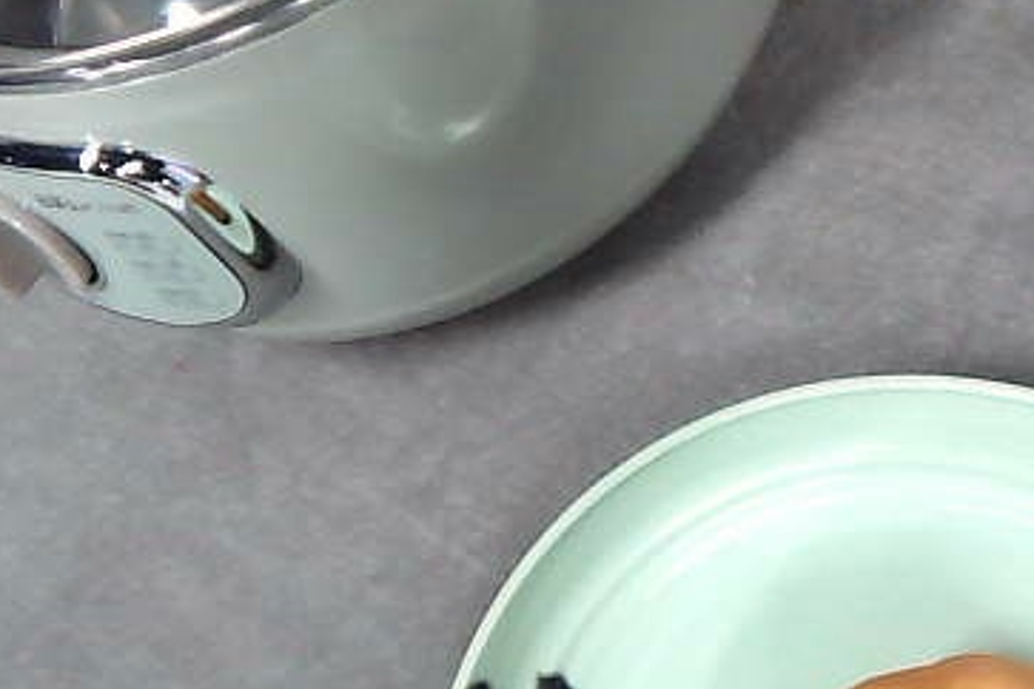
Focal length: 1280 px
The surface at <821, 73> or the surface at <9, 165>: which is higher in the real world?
the surface at <9, 165>
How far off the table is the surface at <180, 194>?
roughly 9.9 cm
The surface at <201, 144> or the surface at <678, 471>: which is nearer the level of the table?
the surface at <678, 471>
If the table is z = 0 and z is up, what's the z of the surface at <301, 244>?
roughly 7.3 cm
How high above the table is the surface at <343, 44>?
roughly 12.1 cm
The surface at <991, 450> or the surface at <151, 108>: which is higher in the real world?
the surface at <151, 108>
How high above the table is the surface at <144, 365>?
roughly 0.0 cm
